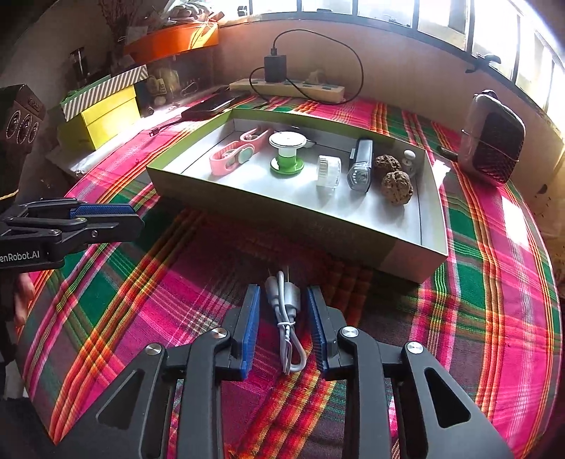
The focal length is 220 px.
<question>How far does pixel (183, 187) sit from pixel (434, 282) in cm?</question>
<answer>20.4</answer>
<question>Find the depth of pixel (233, 269). Answer in cm.</question>
<answer>14.1</answer>
<question>From where this photo was taken, how far away is pixel (210, 328) in cm?</question>
<answer>11.5</answer>
<question>Which is nearer to us in this shot, pixel (122, 162) or pixel (183, 187)?</question>
<answer>pixel (183, 187)</answer>
<question>Give me the depth of pixel (434, 282). Answer in cm.</question>
<answer>12.8</answer>
<question>Is the gap between the camera and pixel (311, 83) smaller than 70 cm? Reply YES or NO.</question>
<answer>YES</answer>
<question>Does the gap between the lens and pixel (161, 136) exceed 60 cm? Reply YES or NO.</question>
<answer>NO</answer>
